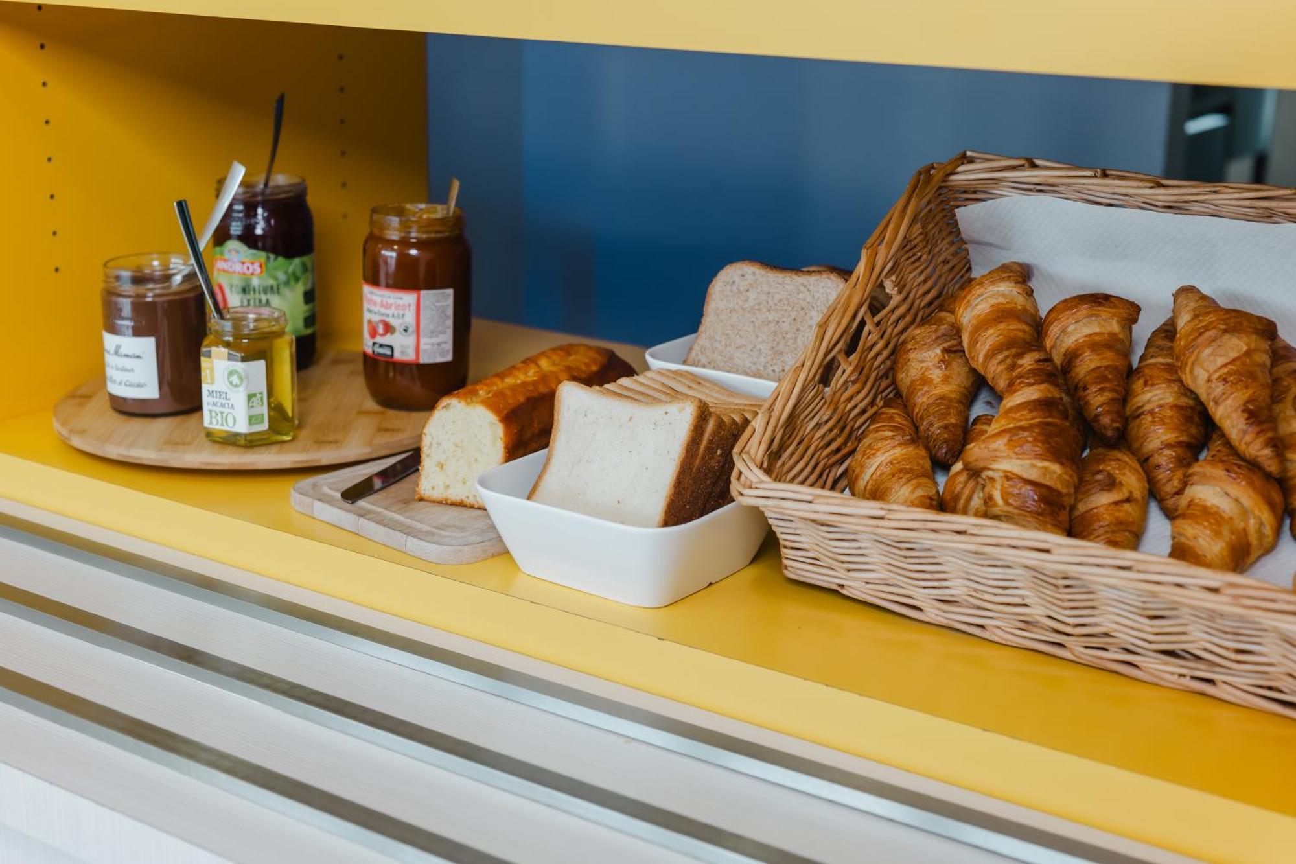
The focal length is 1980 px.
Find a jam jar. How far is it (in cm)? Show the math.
Position in the image: (416, 305)
Endpoints: (411, 409), (418, 204)
Size in the image = √((418 - 411)² + (409 - 204)²) = 205 px
Physical size ≈ 16.3 cm
Distance = focal length × physical size / size in the image = 1980 × 16.3 / 205 = 157.4 cm
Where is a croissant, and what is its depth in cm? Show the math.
Position in the image: (1164, 419)
Endpoints: (1156, 328), (1171, 518)
Size in the image = √((1171 - 1156)² + (518 - 328)²) = 191 px
Physical size ≈ 12.2 cm
Distance = focal length × physical size / size in the image = 1980 × 12.2 / 191 = 126.5 cm
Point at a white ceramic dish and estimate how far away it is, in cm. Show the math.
Position in the image: (617, 544)
Endpoints: (490, 515), (746, 564)
Size in the image = √((746 - 490)² + (564 - 515)²) = 261 px
Physical size ≈ 16.9 cm
Distance = focal length × physical size / size in the image = 1980 × 16.9 / 261 = 128.2 cm
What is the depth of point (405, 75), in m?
1.923
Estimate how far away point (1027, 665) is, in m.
1.215
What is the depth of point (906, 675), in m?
1.200
